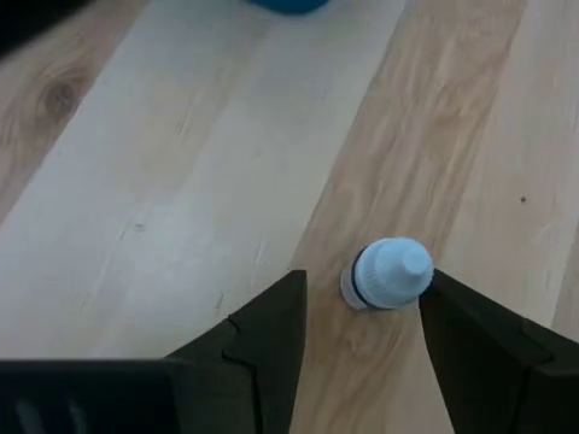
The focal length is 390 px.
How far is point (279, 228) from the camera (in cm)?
13.2
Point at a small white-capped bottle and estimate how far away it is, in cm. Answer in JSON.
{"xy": [391, 274], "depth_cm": 9.8}
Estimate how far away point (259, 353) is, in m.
0.062
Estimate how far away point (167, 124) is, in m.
0.135
